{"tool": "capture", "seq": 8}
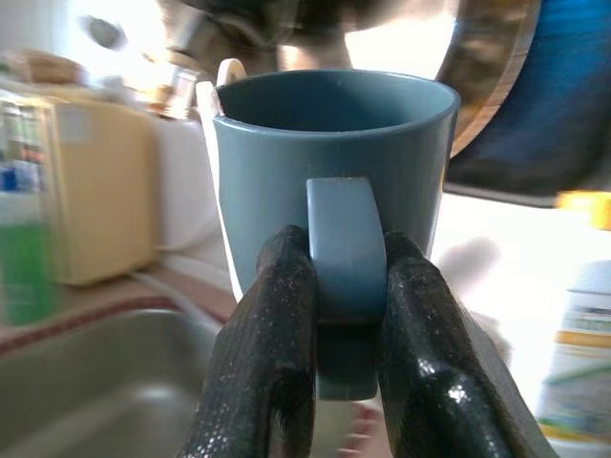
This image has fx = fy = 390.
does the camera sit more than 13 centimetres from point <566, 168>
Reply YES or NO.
YES

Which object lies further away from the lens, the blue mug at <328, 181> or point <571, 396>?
Point <571, 396>

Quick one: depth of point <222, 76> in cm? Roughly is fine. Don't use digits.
Fourteen centimetres

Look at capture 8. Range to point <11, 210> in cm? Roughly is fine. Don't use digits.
Forty-six centimetres

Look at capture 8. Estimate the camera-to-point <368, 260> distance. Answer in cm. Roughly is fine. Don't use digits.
Eight centimetres

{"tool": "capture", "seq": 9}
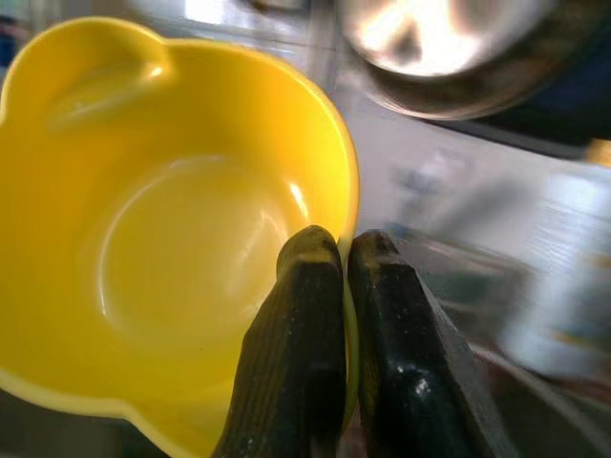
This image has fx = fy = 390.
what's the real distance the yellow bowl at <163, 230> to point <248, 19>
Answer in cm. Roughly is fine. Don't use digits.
Forty-nine centimetres

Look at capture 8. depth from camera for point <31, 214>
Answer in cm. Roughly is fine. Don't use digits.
Forty-eight centimetres

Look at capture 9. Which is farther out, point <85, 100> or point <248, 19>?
Point <248, 19>

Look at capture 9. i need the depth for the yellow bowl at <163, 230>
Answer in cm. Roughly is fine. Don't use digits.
Fourteen centimetres

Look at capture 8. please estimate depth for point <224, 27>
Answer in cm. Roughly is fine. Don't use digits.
Thirty-seven centimetres

